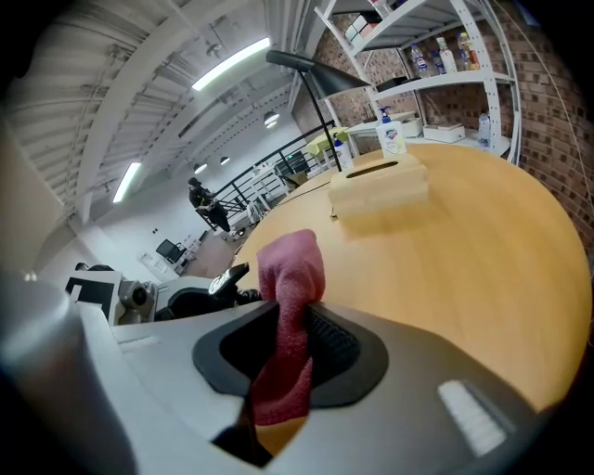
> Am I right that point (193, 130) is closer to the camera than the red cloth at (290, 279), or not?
nope
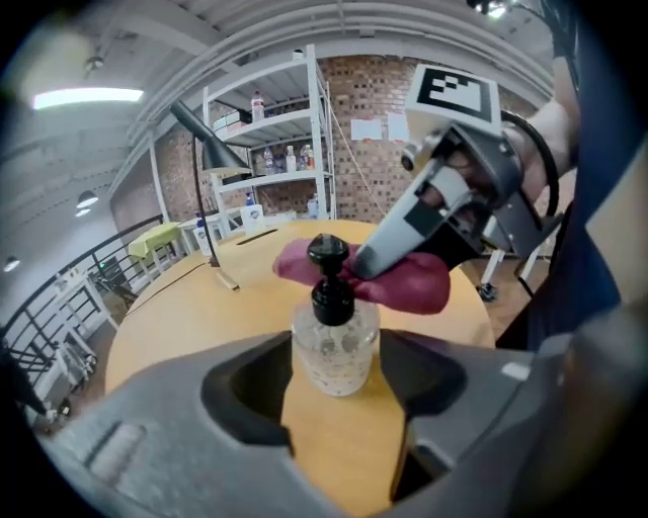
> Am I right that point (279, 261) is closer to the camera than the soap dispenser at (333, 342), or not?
nope
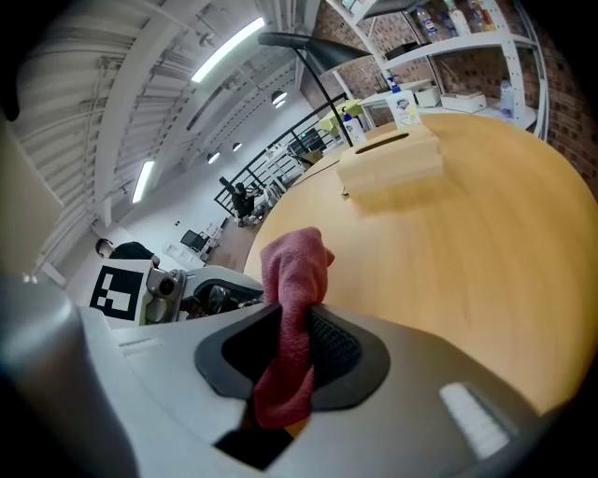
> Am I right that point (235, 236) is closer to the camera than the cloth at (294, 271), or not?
nope
